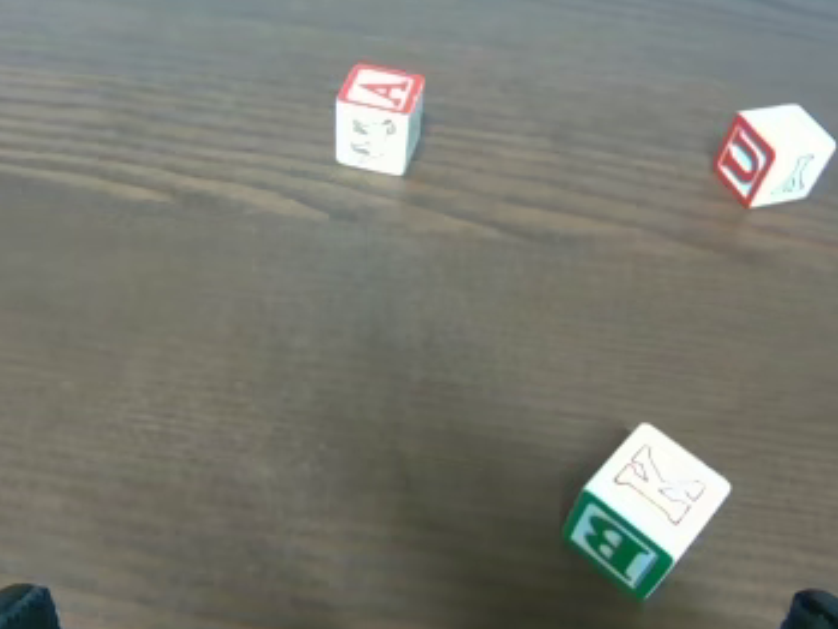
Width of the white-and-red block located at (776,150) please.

about 0.044 metres

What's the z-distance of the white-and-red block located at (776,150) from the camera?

about 0.310 metres

